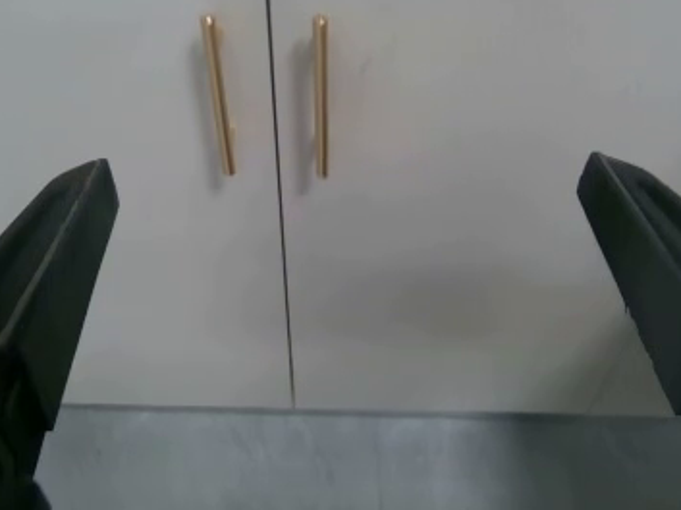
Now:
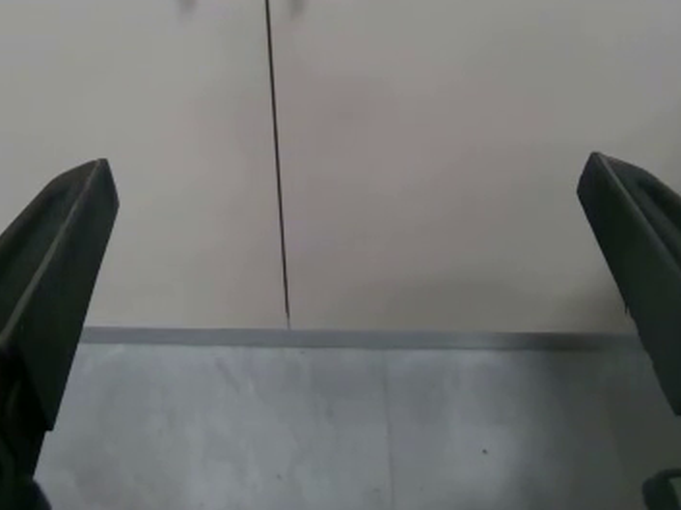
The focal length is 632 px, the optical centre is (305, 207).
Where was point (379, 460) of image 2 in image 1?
out of view
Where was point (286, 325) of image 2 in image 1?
[291, 403]
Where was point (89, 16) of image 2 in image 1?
[137, 195]
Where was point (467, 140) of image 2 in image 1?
[443, 278]
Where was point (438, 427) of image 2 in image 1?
[423, 491]
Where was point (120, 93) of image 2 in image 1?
[159, 245]
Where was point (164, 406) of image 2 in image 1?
[185, 469]
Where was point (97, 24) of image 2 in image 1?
[143, 199]
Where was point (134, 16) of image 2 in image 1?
[172, 195]
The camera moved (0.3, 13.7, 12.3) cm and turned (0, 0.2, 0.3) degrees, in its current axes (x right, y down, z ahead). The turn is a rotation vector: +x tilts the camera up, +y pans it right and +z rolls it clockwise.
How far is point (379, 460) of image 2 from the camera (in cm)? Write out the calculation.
Match in image 1: out of view, so can't triangulate
Depth by eye ≈ 78.6 cm
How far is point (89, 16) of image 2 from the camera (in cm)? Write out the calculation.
Match in image 1: (137, 195)
Lens distortion: small
Without the rotation = (137, 195) rotated by (0, -0.2, -0.3) degrees = (135, 196)
Disparity in y = 196 - 16 = 180 px
Pixels from centre = 196 - 207 = -11 px
Depth = (focal length · move down - pixels from centre · move ahead) / disparity = (632 · 13.7 - (-11) · 12.3) / 180 = (8658.4 - (-135.3)) / 180 = 8793.7 / 180 = 48.9 cm
